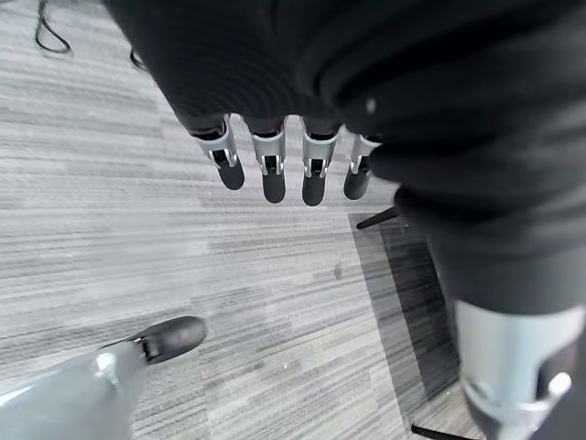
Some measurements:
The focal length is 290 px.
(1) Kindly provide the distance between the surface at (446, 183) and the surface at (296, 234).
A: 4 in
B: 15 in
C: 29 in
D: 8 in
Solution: C
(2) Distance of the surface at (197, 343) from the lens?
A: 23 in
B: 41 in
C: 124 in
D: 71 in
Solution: A
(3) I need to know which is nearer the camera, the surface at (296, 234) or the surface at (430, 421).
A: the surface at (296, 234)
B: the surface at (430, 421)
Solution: A
